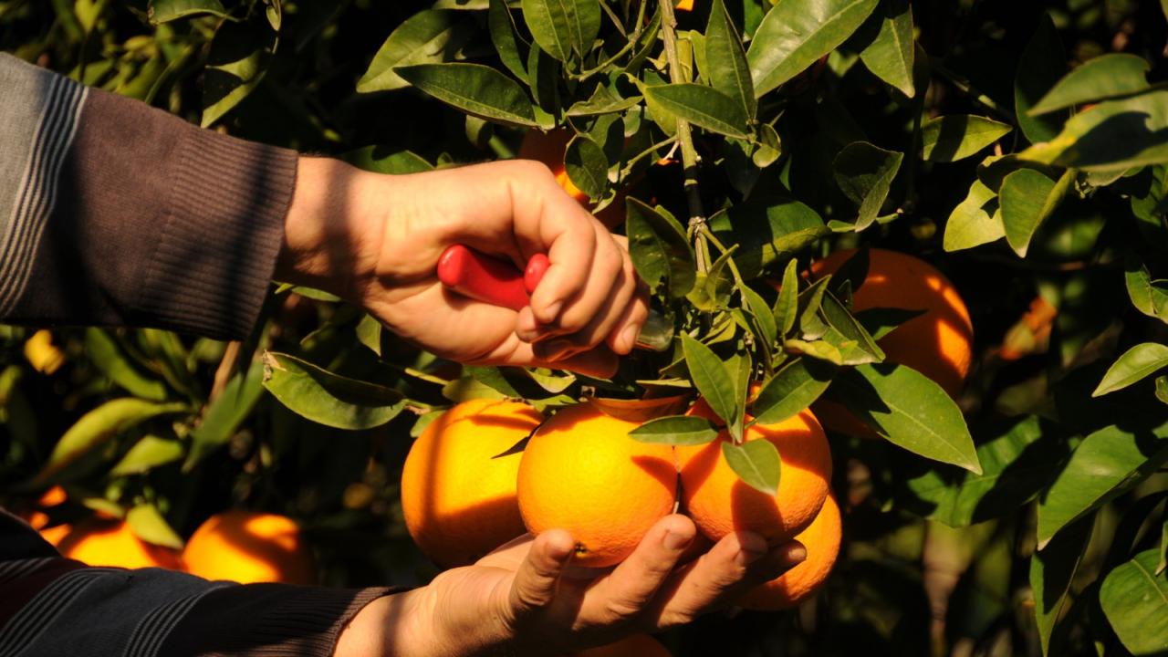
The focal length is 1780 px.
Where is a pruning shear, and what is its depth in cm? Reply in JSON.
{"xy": [520, 286], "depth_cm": 76.9}
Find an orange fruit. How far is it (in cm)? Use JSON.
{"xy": [916, 336], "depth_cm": 80.3}
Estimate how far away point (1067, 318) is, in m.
0.868
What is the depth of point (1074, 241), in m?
0.799
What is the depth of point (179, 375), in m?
1.092
